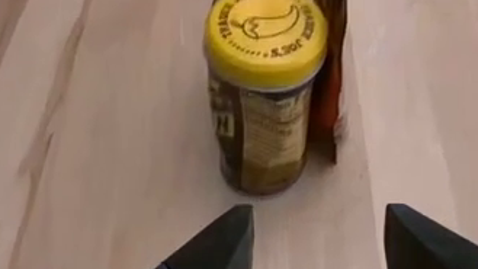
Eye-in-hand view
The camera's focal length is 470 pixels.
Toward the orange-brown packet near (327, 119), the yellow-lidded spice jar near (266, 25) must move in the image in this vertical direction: down.
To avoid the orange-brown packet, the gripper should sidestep left.
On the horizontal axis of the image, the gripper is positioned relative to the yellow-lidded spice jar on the right.
